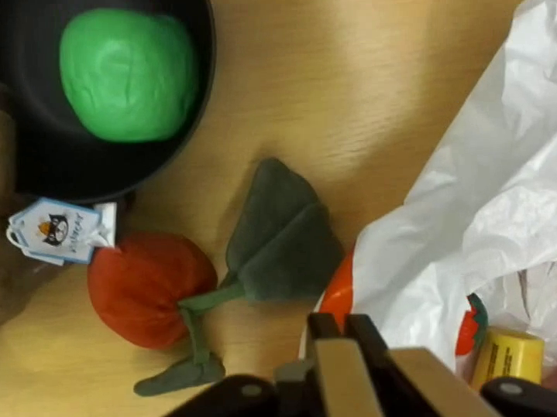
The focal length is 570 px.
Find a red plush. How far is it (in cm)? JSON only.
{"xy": [150, 290], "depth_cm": 34.7}
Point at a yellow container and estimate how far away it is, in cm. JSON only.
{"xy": [510, 354], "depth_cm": 37.9}
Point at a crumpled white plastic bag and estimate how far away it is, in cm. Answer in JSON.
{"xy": [438, 247], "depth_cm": 27.7}
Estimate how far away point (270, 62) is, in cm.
36.9
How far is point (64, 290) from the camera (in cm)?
41.6
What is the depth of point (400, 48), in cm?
36.3
